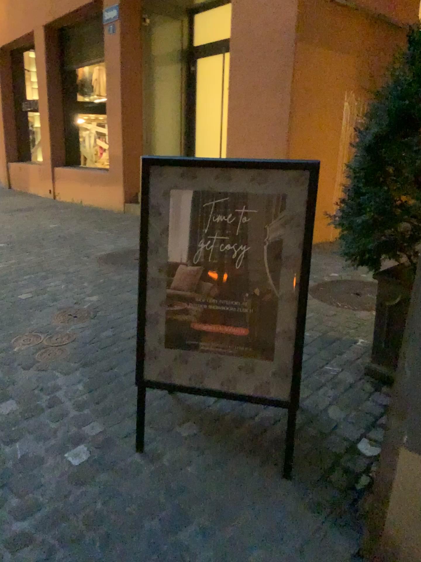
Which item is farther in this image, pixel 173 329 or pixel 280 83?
pixel 280 83

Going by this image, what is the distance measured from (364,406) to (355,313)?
3.83 feet

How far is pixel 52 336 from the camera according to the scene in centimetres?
283

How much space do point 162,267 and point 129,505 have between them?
2.74 ft

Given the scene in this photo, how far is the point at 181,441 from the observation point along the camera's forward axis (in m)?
1.90

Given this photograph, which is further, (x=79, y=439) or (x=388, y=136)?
(x=388, y=136)

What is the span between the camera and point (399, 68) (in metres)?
2.07

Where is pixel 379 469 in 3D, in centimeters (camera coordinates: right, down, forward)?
(49, 57, 135)

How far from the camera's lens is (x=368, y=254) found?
2199 millimetres

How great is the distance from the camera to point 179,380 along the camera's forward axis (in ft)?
5.89

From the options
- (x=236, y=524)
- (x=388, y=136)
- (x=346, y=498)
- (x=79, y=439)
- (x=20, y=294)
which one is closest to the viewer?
(x=236, y=524)

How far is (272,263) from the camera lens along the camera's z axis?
165cm

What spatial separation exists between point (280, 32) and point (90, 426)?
411 centimetres

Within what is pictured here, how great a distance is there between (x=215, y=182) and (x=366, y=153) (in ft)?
2.92

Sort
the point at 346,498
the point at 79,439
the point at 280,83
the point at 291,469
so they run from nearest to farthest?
the point at 346,498 → the point at 291,469 → the point at 79,439 → the point at 280,83

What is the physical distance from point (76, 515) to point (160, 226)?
3.38 feet

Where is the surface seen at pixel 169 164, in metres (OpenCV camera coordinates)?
(-0.15, -0.40, 1.70)

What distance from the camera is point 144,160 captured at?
1.77 m

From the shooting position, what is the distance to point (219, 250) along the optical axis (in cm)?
169

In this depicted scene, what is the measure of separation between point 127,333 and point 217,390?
1.20 meters

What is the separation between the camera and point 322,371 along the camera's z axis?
244 centimetres

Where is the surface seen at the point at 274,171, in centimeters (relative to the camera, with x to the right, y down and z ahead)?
(22, -35, 159)

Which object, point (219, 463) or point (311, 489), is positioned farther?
point (219, 463)
